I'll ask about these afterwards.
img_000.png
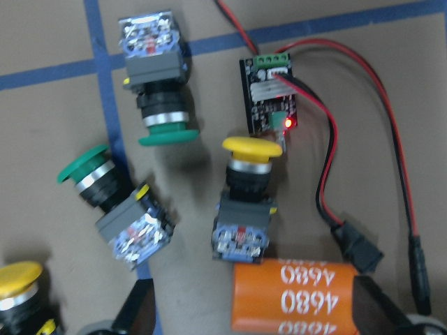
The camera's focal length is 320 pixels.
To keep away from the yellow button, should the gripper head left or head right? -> Right.
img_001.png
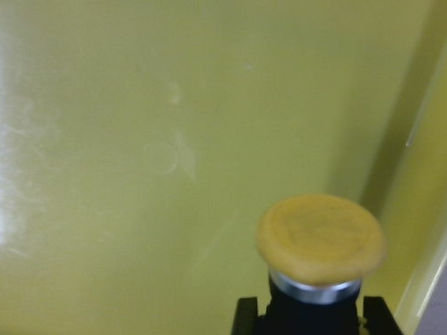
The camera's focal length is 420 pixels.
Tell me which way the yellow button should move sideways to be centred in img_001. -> Left.
